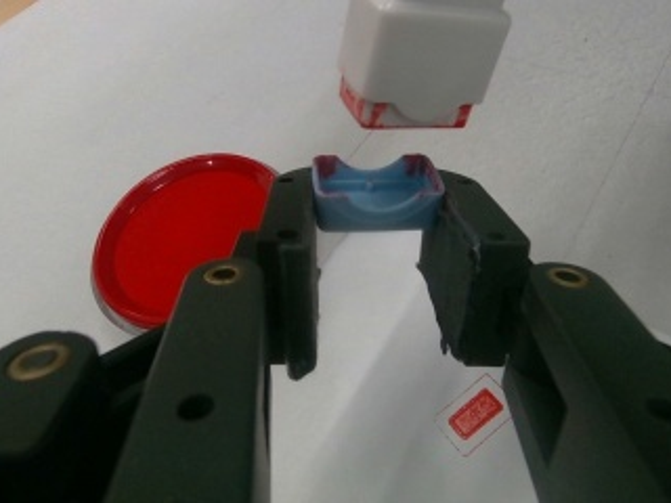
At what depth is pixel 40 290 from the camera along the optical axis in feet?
0.587

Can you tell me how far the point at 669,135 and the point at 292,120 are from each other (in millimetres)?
152

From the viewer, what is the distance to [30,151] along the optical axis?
230 millimetres

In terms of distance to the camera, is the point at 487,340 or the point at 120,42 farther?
the point at 120,42

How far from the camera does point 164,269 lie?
6.27 inches

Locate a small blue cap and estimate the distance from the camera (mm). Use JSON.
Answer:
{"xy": [378, 193], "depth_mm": 106}

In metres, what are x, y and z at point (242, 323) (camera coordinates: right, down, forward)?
(-0.014, 0.010, 0.066)

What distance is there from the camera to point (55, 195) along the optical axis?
0.682 feet

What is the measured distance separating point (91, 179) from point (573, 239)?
20.4 centimetres

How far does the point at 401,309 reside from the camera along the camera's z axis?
14.9cm

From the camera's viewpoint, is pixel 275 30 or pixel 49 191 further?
pixel 275 30

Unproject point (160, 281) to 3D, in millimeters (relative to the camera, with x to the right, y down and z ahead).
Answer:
(-60, 10, 156)

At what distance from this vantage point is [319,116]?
20.7 cm

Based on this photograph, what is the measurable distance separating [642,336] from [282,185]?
7.8 cm

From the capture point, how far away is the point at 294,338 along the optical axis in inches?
3.35

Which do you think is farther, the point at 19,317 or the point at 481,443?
the point at 19,317

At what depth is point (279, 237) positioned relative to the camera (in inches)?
3.31

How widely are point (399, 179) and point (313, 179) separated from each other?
0.021 metres

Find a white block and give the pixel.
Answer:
(424,53)
